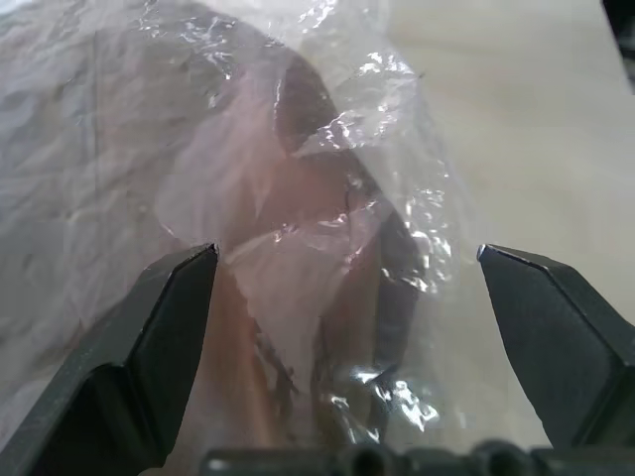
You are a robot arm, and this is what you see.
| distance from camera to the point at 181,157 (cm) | 12.2 |
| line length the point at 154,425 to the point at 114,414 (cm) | 0.9 |
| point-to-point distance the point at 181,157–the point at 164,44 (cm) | 4.7 |
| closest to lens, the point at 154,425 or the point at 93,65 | point at 154,425 |
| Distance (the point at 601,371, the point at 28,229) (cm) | 11.9 |
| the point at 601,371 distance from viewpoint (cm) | 6.3 |
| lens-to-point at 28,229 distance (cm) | 9.0 |
